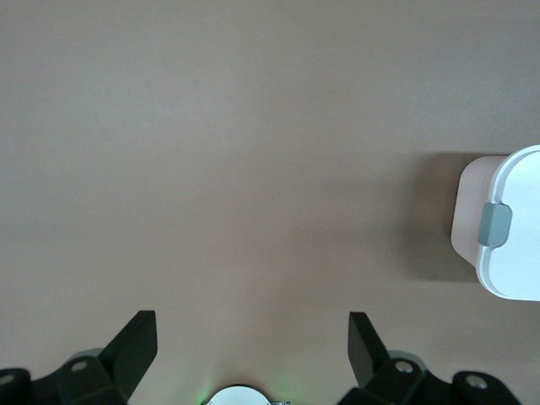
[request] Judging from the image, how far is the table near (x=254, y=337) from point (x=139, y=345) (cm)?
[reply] 59.9 cm
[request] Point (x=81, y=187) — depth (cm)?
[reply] 62.8 cm
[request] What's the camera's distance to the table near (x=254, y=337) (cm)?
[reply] 68.9 cm
